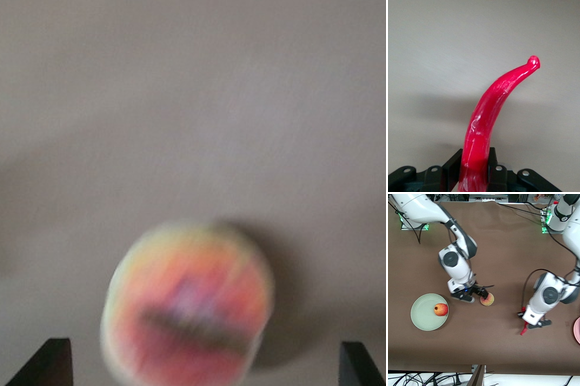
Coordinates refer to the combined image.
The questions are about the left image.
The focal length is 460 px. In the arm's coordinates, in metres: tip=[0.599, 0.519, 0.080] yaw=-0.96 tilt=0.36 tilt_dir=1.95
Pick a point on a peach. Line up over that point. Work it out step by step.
Peach: at (187, 312)
Going straight down, the gripper lands at: (260, 304)
Error right in the picture ≈ -0.027 m
Error up in the picture ≈ 0.001 m
Picture right, in the arm's axes = (cos(yaw), sin(yaw)) = (cos(-0.96), sin(-0.96)) = (0.574, -0.819)
Picture up, in the arm's axes = (-sin(yaw), cos(yaw)) = (0.819, 0.574)
Move = error right × picture right + error up × picture up = -0.027 × (0.574, -0.819) + 0.001 × (0.819, 0.574) = (-0.015, 0.023) m
New position = tip + move = (0.599, 0.519) + (-0.015, 0.023) = (0.584, 0.542) m
Distance to move = √((-0.015)² + 0.023²) = 0.027 m
Lined up before moving (within 0.02 m)? 0.027 ≥ 0.02, so no
